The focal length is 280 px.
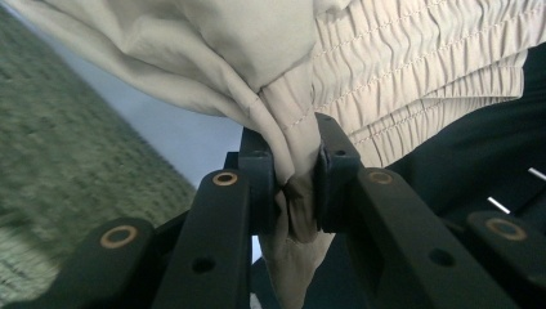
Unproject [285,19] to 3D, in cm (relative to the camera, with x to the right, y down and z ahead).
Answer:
(0.4, -4.0, 8.3)

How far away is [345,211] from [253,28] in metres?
0.063

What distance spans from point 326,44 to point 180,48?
0.277ft

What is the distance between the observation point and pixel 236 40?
8.1 cm

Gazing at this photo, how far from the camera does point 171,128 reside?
195 mm

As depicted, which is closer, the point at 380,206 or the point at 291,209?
the point at 380,206

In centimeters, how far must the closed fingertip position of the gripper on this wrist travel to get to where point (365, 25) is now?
9.2

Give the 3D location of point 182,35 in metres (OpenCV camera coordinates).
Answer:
(-0.029, -0.039, 0.090)

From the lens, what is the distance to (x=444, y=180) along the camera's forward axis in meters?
0.262

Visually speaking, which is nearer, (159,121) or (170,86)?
(170,86)

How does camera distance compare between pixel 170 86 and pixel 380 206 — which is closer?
pixel 380 206

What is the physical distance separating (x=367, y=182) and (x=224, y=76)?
5.4cm

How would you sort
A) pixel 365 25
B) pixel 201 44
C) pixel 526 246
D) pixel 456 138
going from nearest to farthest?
pixel 526 246, pixel 201 44, pixel 365 25, pixel 456 138

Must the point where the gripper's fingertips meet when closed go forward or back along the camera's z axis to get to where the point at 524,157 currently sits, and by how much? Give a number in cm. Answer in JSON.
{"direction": "forward", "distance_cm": 15.3}

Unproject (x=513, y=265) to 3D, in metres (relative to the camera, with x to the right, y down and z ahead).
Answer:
(0.047, 0.022, 0.054)

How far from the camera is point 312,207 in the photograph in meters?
0.098

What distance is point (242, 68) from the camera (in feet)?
0.282

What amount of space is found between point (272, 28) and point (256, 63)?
0.011 m

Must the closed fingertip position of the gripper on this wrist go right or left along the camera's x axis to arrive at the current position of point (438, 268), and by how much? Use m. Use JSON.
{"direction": "right", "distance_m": 0.026}

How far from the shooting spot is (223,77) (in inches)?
3.47

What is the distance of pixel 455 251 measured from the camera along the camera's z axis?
0.055 meters

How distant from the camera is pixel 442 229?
0.061 metres

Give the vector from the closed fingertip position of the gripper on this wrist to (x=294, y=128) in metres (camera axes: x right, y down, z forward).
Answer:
(0.002, -0.004, -0.018)

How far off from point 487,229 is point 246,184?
5.9 cm

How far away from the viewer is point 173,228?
7.4cm

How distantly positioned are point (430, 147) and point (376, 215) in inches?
8.82

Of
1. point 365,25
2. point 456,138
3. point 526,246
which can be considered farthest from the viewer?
point 456,138
